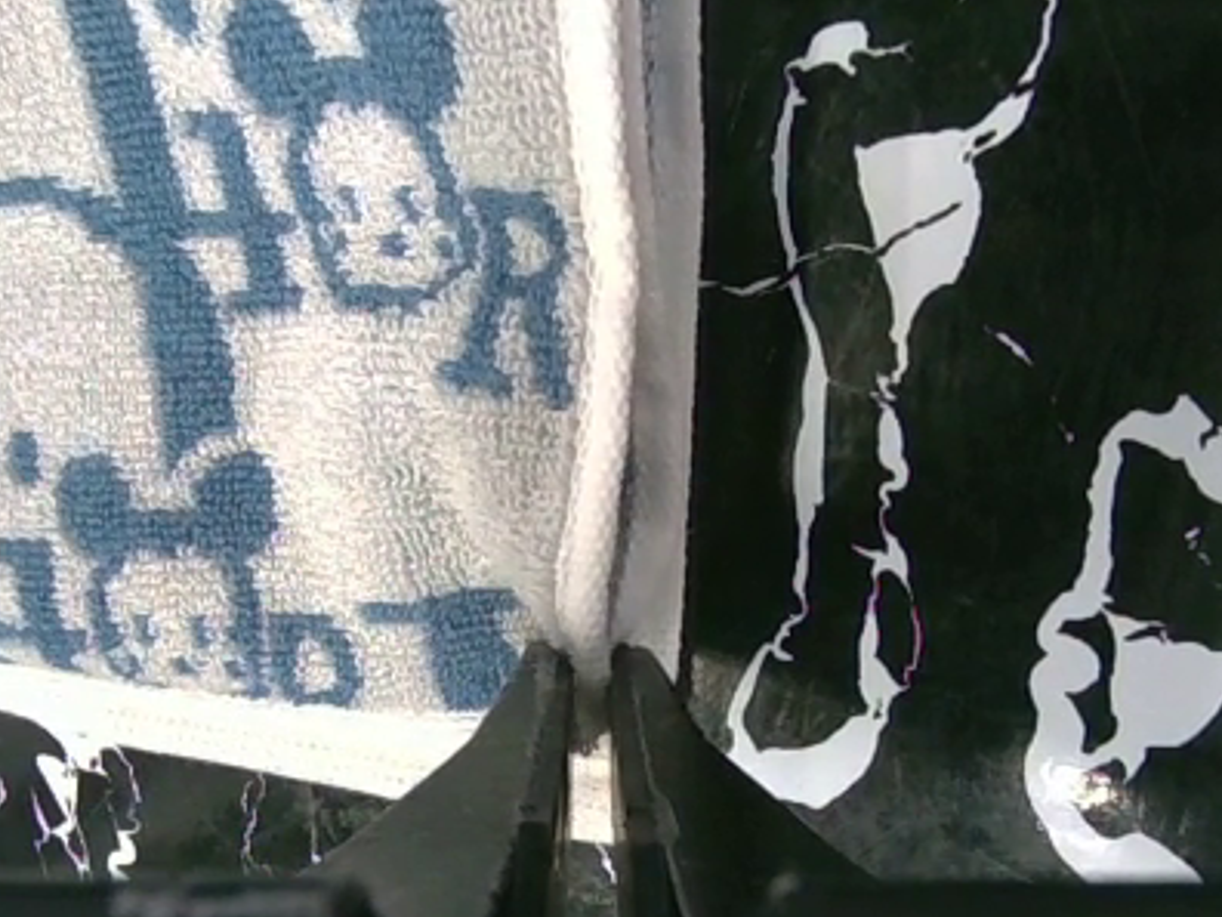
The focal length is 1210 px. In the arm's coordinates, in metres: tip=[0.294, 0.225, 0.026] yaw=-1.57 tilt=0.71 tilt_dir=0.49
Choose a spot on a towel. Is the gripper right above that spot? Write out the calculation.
Towel: at (137, 214)
Where the gripper would land: (590, 677)
Gap right in the picture ≈ -0.056 m
Gap up in the picture ≈ 0.055 m
Picture right, in the arm's axes = (cos(yaw), sin(yaw)) = (cos(-1.57), sin(-1.57)) = (0.001, -1.000)
Picture up, in the arm's axes = (-sin(yaw), cos(yaw)) = (1.000, 0.001)
Move = gap right · picture right + gap up · picture up = -0.056 · (0.001, -1.000) + 0.055 · (1.000, 0.001) = (0.055, 0.056) m
Target = tip + move = (0.294, 0.225) + (0.055, 0.056) = (0.349, 0.281) m
Length of the move = √(0.055² + 0.056²) = 0.078 m
Lined up (within 0.02 m)? 0.078 ≥ 0.02, so no
